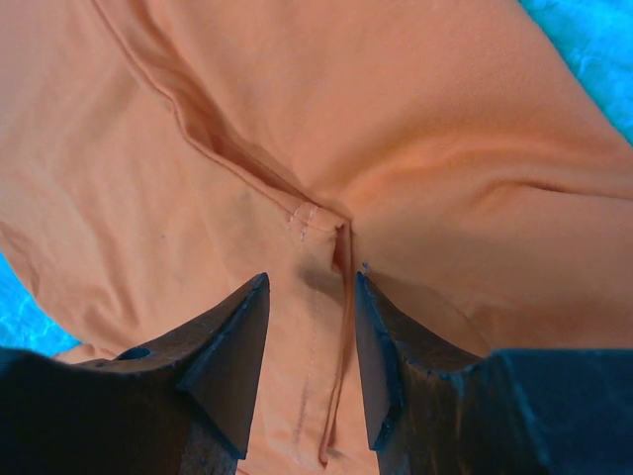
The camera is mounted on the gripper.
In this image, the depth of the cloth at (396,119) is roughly 117 mm.
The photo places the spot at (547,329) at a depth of 116 mm.
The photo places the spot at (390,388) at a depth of 67 mm.
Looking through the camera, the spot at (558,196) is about 103 mm away.
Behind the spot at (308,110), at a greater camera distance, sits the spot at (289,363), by 51 mm.
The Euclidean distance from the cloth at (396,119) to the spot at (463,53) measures 25 mm.
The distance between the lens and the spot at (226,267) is 178 mm.
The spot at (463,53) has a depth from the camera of 103 mm.
